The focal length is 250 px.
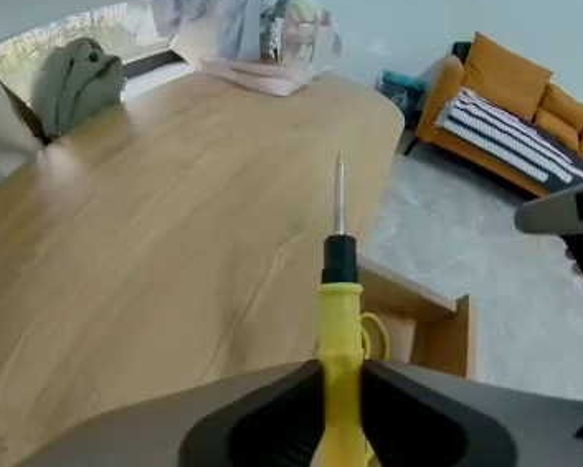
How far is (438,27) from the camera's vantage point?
1099 mm

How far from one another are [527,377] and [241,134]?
101.5 cm

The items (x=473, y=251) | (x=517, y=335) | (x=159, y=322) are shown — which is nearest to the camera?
(x=159, y=322)

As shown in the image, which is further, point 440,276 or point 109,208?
point 440,276

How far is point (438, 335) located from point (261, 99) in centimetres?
48.9

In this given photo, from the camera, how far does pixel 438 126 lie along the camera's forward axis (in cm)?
97.1

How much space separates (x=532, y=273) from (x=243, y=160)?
1.212 m

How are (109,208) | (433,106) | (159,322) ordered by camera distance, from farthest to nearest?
(433,106) → (109,208) → (159,322)

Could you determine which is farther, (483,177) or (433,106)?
(483,177)

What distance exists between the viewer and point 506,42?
3.054 ft

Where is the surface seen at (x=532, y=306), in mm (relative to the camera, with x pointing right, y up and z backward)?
(915, -280, -670)

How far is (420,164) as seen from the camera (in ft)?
3.955

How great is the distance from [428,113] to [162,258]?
48.27 inches

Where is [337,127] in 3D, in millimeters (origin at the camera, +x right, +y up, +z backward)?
(73, 179, -399)

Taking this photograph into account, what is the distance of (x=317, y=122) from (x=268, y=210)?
8.90 inches

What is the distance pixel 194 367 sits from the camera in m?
0.160

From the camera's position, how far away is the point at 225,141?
1.121 feet

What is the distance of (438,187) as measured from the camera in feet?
3.559

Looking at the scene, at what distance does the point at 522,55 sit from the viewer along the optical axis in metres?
0.917

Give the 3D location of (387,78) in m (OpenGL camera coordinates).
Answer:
(0.551, 0.963, -1.322)

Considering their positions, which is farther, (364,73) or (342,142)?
(364,73)

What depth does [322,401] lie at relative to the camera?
0.307ft

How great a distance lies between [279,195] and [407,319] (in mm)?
235
